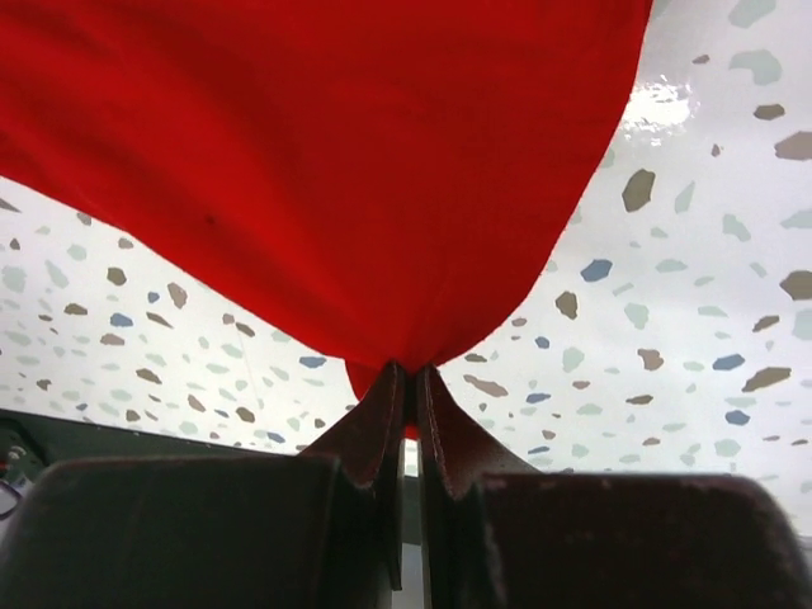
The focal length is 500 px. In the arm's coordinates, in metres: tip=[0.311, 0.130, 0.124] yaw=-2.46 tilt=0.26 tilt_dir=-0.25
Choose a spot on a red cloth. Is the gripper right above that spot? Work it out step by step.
Red cloth: pixel (368, 168)
Where the gripper would land: (446, 222)
Offset right in the image ≈ -0.036 m
Offset up in the image ≈ 0.021 m
Image right, in the arm's axes = (cos(yaw), sin(yaw)) = (cos(-2.46), sin(-2.46)) = (-0.777, -0.630)
Image up, in the arm's axes = (-sin(yaw), cos(yaw)) = (0.630, -0.777)
Move = offset right · image right + offset up · image up = -0.036 · (-0.777, -0.630) + 0.021 · (0.630, -0.777) = (0.041, 0.006) m
Goal = tip + move = (0.311, 0.130) + (0.041, 0.006) = (0.352, 0.136) m
Length of the move = √(0.041² + 0.006²) = 0.041 m
Lined up (within 0.02 m)? 0.041 ≥ 0.02, so no
